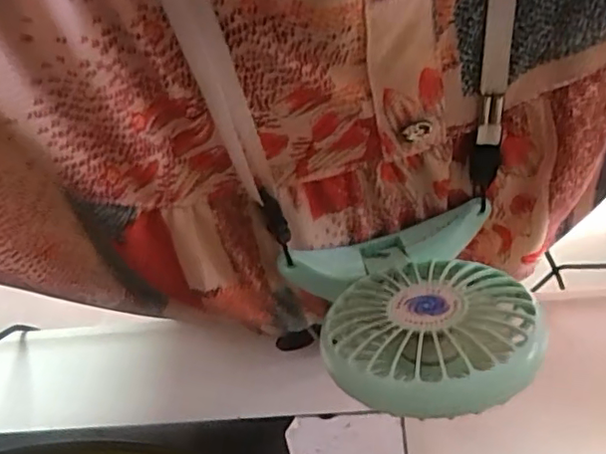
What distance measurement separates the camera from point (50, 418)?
46.2cm

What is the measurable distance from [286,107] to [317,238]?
0.232 feet

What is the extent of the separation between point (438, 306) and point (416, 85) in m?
0.081

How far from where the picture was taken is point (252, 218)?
0.234m

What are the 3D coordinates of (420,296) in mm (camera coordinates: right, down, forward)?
(45, 27, 228)

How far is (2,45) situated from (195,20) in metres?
0.052

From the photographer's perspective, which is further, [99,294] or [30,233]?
[99,294]

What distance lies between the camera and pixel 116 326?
0.500 meters

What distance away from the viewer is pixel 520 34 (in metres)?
0.201

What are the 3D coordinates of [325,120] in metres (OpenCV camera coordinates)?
(0.008, -0.038, 0.212)

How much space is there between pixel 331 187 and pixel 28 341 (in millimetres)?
365

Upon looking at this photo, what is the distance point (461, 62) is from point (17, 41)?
0.140 metres

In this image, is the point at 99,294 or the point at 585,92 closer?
the point at 585,92

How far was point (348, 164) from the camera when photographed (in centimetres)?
22.9

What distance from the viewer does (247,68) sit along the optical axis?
0.188 metres

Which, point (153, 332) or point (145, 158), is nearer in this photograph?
point (145, 158)

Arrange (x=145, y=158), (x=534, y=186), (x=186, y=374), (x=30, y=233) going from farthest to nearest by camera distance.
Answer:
(x=186, y=374), (x=534, y=186), (x=30, y=233), (x=145, y=158)

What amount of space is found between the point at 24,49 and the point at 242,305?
0.142 metres

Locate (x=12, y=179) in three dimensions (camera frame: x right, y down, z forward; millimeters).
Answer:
(-102, -17, 208)

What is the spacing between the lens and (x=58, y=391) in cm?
47.4

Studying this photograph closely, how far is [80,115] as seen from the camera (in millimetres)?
181

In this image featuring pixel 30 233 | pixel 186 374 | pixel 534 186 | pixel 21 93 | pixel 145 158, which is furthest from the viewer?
pixel 186 374

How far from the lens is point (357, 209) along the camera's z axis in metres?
0.251
